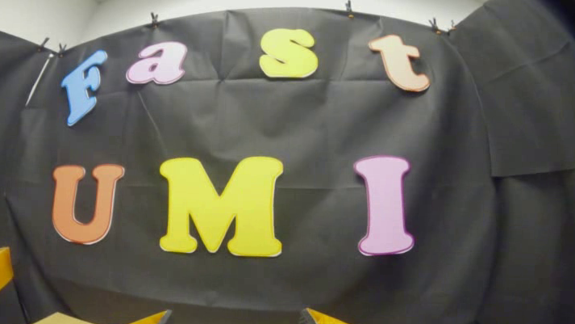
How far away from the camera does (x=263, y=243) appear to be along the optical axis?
25.64 inches

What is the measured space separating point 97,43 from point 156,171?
2.863 ft

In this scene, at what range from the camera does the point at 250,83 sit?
2.613 ft

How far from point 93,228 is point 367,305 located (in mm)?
905

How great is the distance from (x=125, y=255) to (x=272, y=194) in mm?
490

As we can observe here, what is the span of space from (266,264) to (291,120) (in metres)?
0.47

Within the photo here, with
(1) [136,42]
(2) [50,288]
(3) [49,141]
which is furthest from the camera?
(1) [136,42]

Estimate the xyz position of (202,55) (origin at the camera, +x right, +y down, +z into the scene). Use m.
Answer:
(-0.284, -0.458, 0.835)

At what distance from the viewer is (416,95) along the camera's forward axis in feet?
2.50

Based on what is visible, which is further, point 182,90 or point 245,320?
point 182,90

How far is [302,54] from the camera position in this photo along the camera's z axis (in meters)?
0.83

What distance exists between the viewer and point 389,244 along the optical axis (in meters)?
0.63

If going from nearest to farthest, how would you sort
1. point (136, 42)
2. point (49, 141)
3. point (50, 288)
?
1. point (50, 288)
2. point (49, 141)
3. point (136, 42)

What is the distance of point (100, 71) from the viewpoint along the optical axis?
0.80 metres

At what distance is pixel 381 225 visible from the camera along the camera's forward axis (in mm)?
648

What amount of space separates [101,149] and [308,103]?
70.2cm

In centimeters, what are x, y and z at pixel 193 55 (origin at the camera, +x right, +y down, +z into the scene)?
(-31.7, -46.3, 83.1)

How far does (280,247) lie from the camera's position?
65.1 centimetres

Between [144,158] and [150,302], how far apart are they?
19.97 inches

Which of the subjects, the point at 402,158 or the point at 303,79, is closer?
the point at 402,158

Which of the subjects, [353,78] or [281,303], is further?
[353,78]

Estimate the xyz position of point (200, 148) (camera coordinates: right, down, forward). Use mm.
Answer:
(-251, -50, 721)

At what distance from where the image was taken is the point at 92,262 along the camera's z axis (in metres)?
0.57
